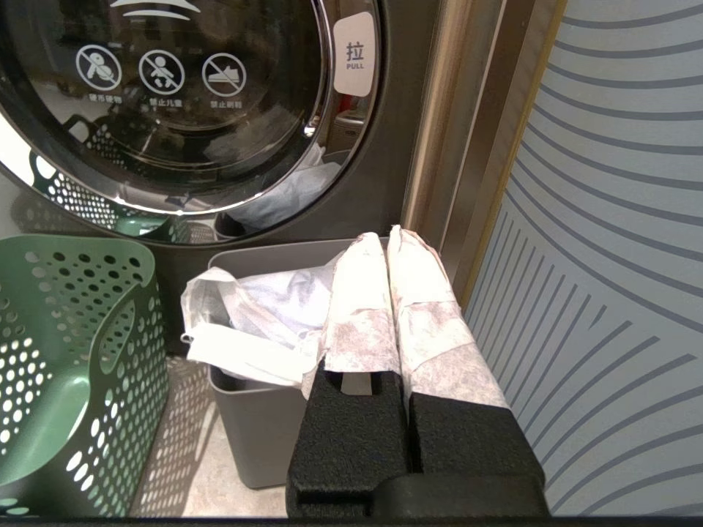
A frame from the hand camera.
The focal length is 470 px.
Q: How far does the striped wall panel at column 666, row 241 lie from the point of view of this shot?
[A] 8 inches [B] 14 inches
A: A
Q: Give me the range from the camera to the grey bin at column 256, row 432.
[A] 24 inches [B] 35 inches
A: A
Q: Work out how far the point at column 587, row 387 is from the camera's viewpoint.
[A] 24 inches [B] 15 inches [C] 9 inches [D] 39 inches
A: C
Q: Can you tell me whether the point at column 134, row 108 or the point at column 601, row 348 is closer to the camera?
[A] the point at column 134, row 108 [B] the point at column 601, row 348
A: B
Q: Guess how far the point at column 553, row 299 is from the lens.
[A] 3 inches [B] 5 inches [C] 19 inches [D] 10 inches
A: D
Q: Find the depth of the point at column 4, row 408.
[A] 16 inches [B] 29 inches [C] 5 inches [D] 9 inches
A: B
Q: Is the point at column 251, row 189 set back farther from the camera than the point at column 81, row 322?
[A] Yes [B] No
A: B
